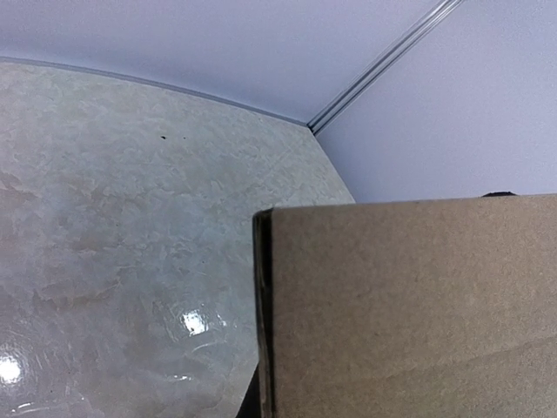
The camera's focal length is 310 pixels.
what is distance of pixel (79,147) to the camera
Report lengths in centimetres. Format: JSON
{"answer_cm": 29.1}
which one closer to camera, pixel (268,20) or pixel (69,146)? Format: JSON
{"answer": "pixel (69,146)"}
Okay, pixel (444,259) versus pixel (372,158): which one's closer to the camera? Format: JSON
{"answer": "pixel (444,259)"}
